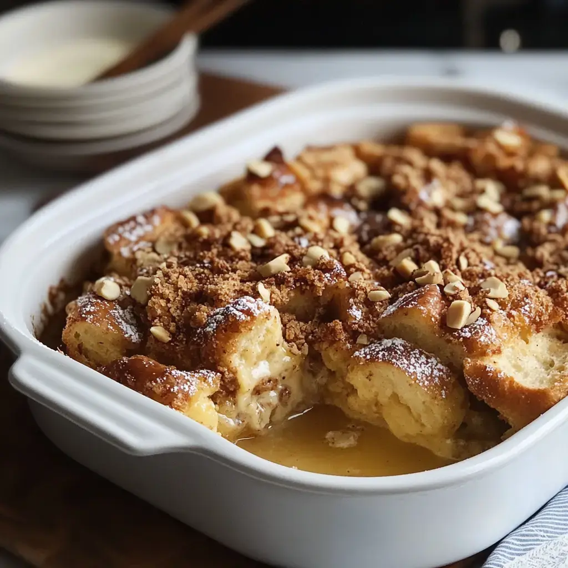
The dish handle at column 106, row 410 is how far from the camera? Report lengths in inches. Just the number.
17.4
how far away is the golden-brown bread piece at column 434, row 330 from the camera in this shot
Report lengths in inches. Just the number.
19.0
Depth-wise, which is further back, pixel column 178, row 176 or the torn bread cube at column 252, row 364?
pixel column 178, row 176
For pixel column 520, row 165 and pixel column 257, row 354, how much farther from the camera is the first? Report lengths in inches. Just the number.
4.8
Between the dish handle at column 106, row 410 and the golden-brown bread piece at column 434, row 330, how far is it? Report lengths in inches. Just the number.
5.2
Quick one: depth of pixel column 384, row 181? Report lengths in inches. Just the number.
24.1
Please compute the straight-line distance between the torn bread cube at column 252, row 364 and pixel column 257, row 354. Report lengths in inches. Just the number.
0.2
